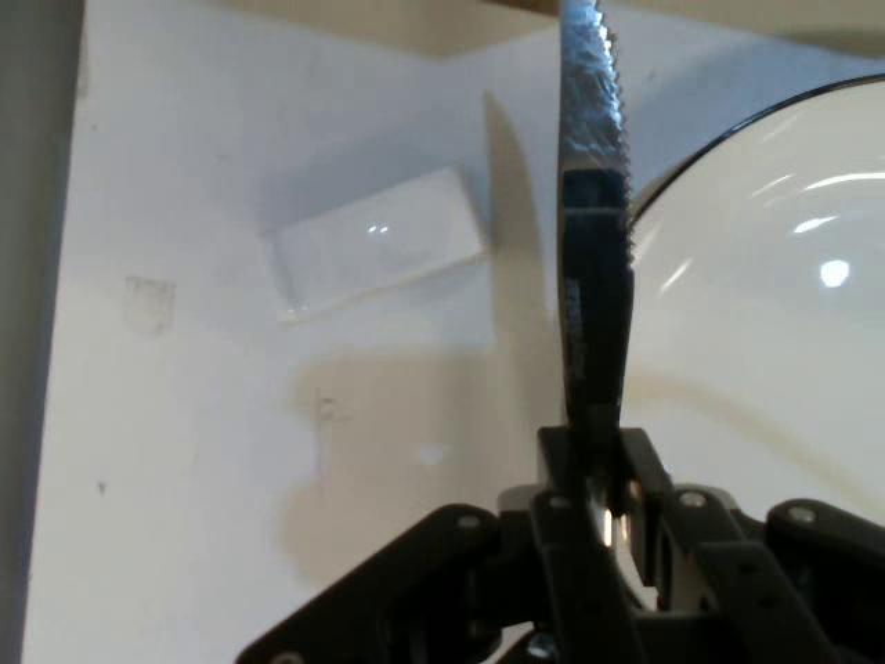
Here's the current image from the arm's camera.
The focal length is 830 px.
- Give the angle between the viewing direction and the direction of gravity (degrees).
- 11 deg
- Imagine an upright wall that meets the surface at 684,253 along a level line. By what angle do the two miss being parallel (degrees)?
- 45 deg
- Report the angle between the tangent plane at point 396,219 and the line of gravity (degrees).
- 87 deg
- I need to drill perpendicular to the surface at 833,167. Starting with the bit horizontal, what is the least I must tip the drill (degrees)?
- 50 deg
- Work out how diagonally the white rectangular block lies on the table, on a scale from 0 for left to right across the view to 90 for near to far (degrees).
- 19 deg
